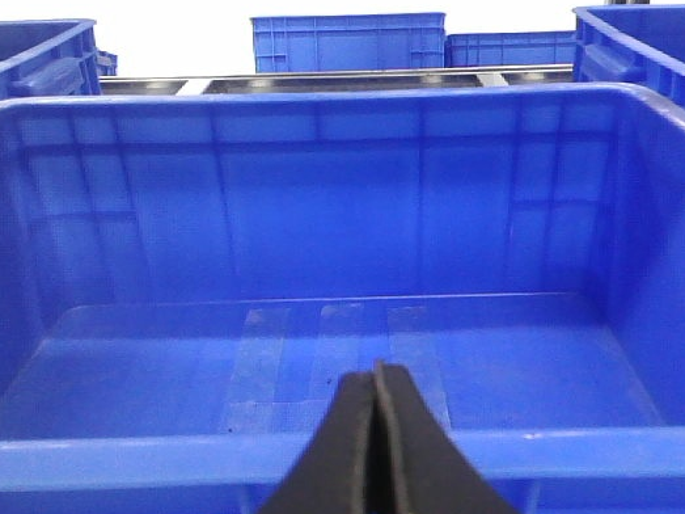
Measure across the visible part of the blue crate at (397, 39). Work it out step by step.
Physical size ≈ 36.6 cm
Edge pixels: (255, 44), (445, 40)
Size in pixels = √((445 - 255)² + (44 - 40)²) = 190 px
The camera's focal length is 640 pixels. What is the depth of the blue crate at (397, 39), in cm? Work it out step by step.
Depth = focal length · physical size / size in pixels = 640 · 36.6 / 190 = 123.3 cm
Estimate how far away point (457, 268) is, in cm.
46.4
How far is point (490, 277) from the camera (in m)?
0.468
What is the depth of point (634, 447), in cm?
14.5
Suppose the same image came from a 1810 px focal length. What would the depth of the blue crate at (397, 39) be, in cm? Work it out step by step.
Depth = focal length · physical size / size in pixels = 1810 · 36.6 / 190 = 348.7 cm
